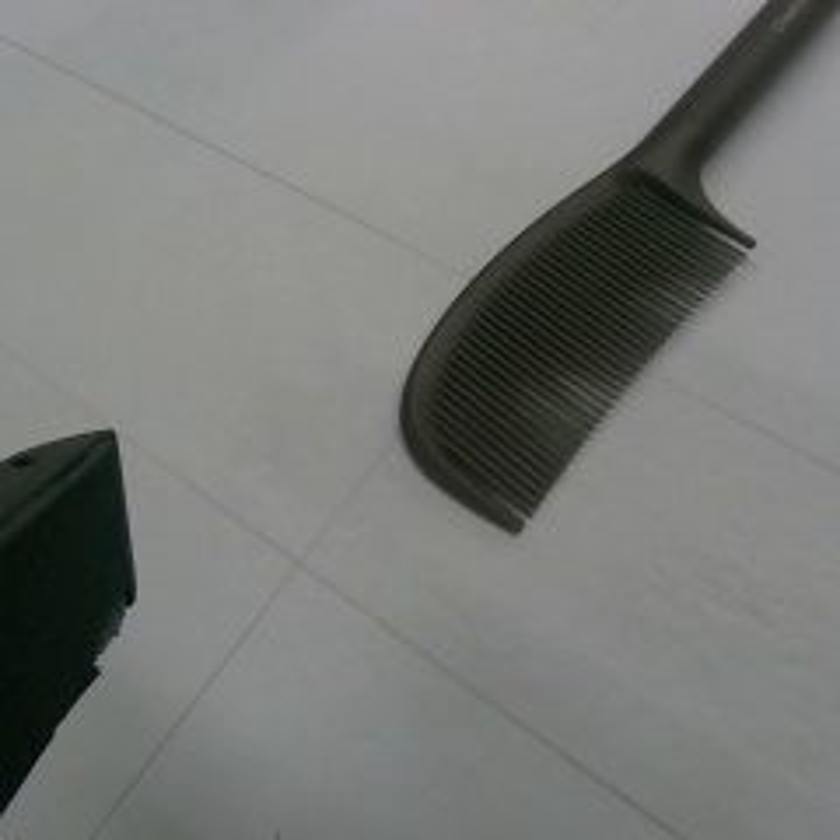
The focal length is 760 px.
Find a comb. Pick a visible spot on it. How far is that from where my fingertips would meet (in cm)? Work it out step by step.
Where the fingertips would meet: pixel (493, 463), depth: about 11.2 cm
Comb: pixel (579, 330), depth: about 20.7 cm
Forward = object depth - fingertip depth = 20.7 - 11.2 = 9.5 cm
Right of the fingertips: about 3.1 cm
Down from the fingertips: about -3.1 cm
Total distance = sqrt(forward^2 + right^2 + down^2) = sqrt(9.5^2 + 3.1^2 + (-3.1)^2) = 10.5 cm
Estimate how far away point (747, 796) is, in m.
0.161
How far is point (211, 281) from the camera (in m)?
0.229
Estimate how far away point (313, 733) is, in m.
0.174
